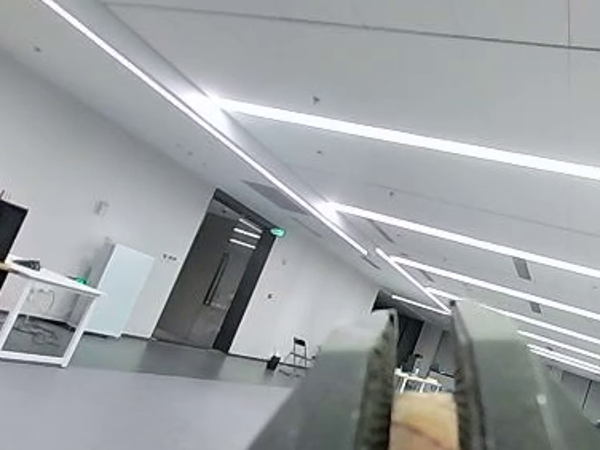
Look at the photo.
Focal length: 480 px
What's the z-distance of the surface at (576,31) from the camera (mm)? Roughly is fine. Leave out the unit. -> 1918
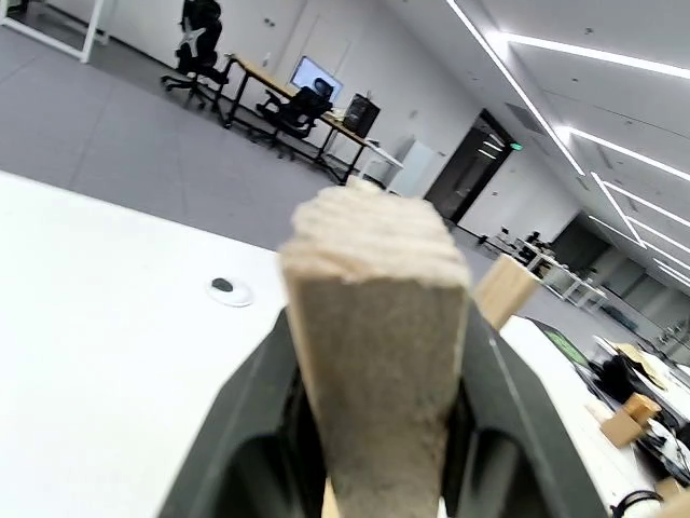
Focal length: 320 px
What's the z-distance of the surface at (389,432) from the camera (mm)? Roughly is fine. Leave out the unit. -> 60
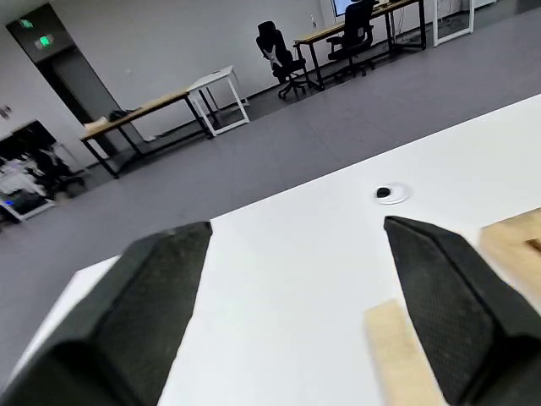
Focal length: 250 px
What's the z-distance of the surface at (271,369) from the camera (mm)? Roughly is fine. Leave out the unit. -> 275
